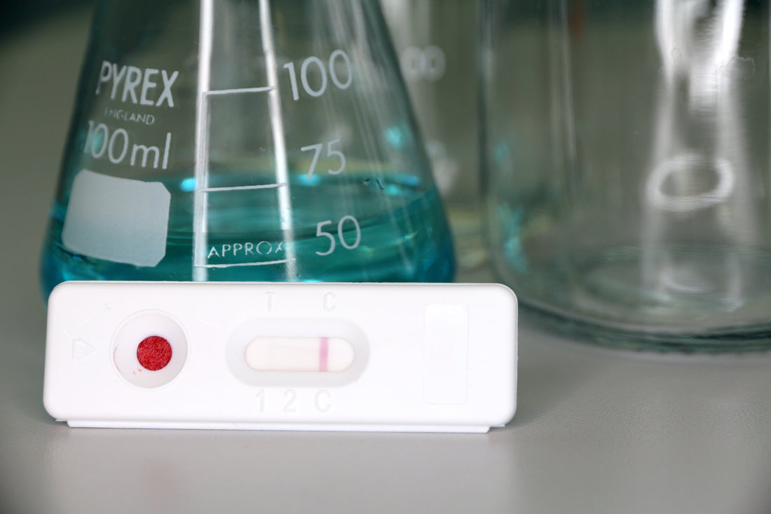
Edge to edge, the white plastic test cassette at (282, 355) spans 21 mm.
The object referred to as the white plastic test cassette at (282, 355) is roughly 69 mm long.
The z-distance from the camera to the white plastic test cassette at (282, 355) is 210 mm.
